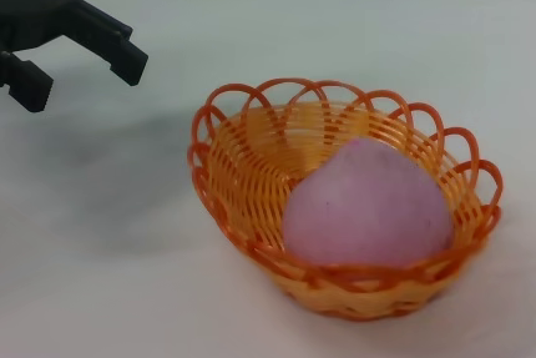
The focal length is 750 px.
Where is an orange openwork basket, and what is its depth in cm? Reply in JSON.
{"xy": [251, 155], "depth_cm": 39.4}
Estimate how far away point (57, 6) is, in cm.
40.9
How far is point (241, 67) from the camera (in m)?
0.559
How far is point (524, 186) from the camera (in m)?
0.380
